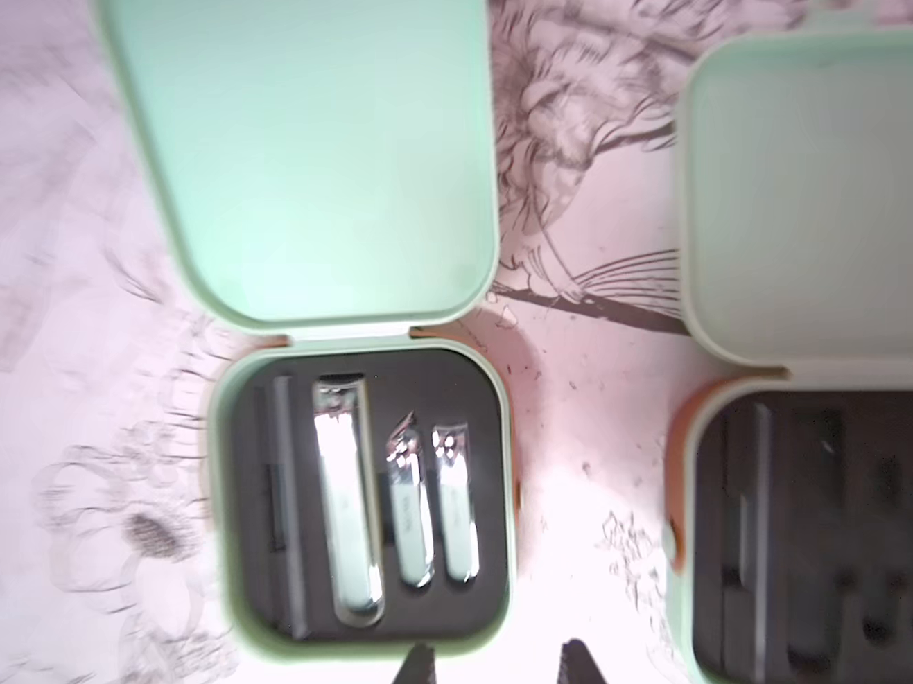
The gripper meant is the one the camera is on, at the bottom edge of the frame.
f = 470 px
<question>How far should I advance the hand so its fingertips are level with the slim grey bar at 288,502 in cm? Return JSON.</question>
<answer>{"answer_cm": 7.4}</answer>
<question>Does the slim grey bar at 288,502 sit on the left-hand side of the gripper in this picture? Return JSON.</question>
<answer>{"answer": true}</answer>
